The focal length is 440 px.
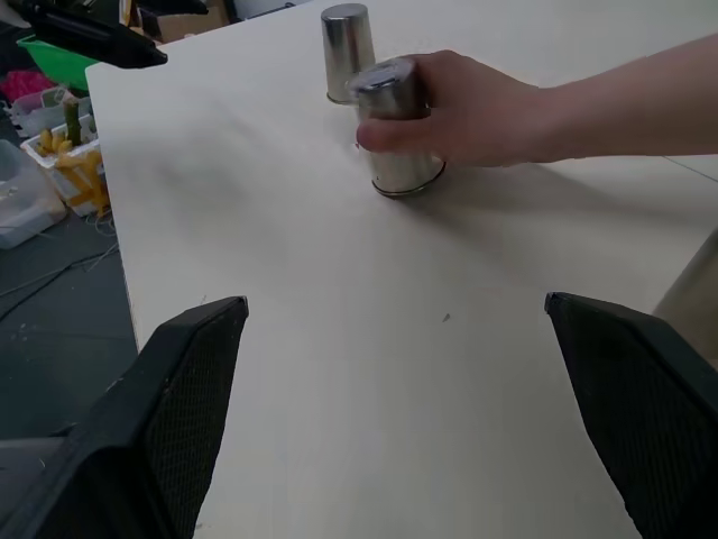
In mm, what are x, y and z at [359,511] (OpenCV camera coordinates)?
(4, 102, 184)

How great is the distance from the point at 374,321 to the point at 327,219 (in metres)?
0.104

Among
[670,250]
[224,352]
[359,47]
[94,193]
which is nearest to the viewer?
[224,352]

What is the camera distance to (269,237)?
1.062 feet

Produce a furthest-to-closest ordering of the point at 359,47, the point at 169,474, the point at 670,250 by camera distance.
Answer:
the point at 359,47 > the point at 670,250 > the point at 169,474

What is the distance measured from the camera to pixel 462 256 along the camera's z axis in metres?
0.286

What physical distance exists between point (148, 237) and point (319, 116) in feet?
0.665

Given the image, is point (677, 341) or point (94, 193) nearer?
point (677, 341)

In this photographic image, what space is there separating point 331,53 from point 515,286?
295mm

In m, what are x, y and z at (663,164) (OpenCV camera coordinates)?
(0.230, -0.075, 0.323)

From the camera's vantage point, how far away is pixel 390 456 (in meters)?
0.198

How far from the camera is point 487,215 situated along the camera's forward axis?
12.26 inches

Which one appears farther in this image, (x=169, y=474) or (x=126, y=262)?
(x=126, y=262)

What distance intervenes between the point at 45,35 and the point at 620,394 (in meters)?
0.361

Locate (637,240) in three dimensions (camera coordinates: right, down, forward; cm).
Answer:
(18.1, -1.6, 27.7)

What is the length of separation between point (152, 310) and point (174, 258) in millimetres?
48

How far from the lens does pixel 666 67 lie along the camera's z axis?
0.741ft

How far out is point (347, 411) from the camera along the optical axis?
0.710 feet

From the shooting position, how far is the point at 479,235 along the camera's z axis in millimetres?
298

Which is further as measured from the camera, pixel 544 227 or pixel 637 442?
pixel 544 227

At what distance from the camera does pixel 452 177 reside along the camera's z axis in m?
0.343

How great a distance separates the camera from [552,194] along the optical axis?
316 mm

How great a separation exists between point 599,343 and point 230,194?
33.1 centimetres
